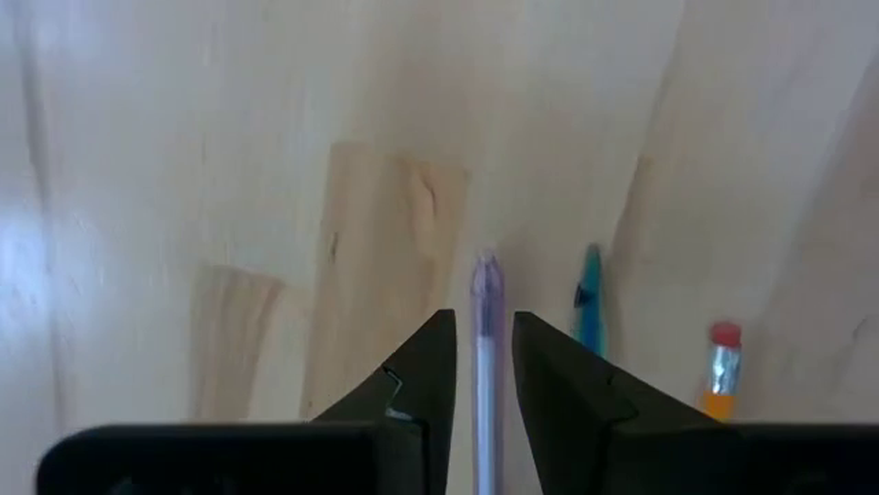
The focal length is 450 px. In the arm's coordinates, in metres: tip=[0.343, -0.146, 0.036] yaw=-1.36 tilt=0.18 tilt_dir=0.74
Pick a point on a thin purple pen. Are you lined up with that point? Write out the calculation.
Thin purple pen: pixel (486, 310)
Spot straight below the gripper: (485, 291)
Gap right in the image ≈ 0.001 m
Gap up in the image ≈ -0.006 m
Image right, in the arm's axes = (cos(yaw), sin(yaw)) = (cos(-1.36), sin(-1.36)) = (0.209, -0.978)
Image up, in the arm's axes = (-sin(yaw), cos(yaw)) = (0.978, 0.209)
Move = gap right * image right + gap up * image up = 0.001 * (0.209, -0.978) + (-0.006) * (0.978, 0.209) = (-0.006, -0.002) m
New position = tip + move = (0.343, -0.146) + (-0.006, -0.002) = (0.337, -0.148) m
Length of the move = sqrt((-0.006)^2 + (-0.002)^2) = 0.006 m
Lined up (within 0.02 m)? 0.006 < 0.02, so yes
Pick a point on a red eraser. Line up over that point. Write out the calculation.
Red eraser: pixel (725, 334)
Spot straight below the gripper: (485, 291)
Gap right in the image ≈ 0.074 m
Gap up in the image ≈ -0.012 m
Image right, in the arm's axes = (cos(yaw), sin(yaw)) = (cos(-1.36), sin(-1.36)) = (0.209, -0.978)
Image up, in the arm's axes = (-sin(yaw), cos(yaw)) = (0.978, 0.209)
Move = gap right * image right + gap up * image up = 0.074 * (0.209, -0.978) + (-0.012) * (0.978, 0.209) = (0.004, -0.075) m
New position = tip + move = (0.343, -0.146) + (0.004, -0.075) = (0.347, -0.221) m
Length of the move = sqrt(0.004^2 + (-0.075)^2) = 0.075 m
Lined up already (within 0.02 m)? 0.075 >= 0.02, so no
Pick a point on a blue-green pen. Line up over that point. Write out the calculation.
Blue-green pen: pixel (591, 297)
Spot straight below the gripper: (485, 291)
Gap right in the image ≈ 0.033 m
Gap up in the image ≈ -0.001 m
Image right, in the arm's axes = (cos(yaw), sin(yaw)) = (cos(-1.36), sin(-1.36)) = (0.209, -0.978)
Image up, in the arm's axes = (-sin(yaw), cos(yaw)) = (0.978, 0.209)
Move = gap right * image right + gap up * image up = 0.033 * (0.209, -0.978) + (-0.001) * (0.978, 0.209) = (0.006, -0.032) m
New position = tip + move = (0.343, -0.146) + (0.006, -0.032) = (0.349, -0.178) m
Length of the move = sqrt(0.006^2 + (-0.032)^2) = 0.033 m
Lined up already (within 0.02 m)? 0.033 >= 0.02, so no
